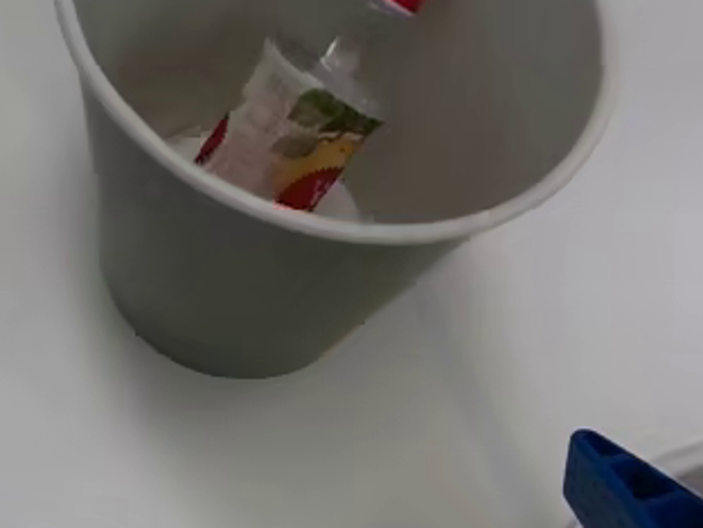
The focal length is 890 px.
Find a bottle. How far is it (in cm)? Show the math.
Pixel: (294, 127)
Endpoints: (277, 38), (382, 104)
Span in the image = sqrt((382 - 277)**2 + (104 - 38)**2) = 124 px
Actual span ~ 5.7 cm
Distance = focal length * actual span / span in the image = 890 * 5.7 / 124 = 40.9 cm
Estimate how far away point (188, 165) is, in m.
0.27
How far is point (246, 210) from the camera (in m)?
0.26
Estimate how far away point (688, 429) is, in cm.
50.1
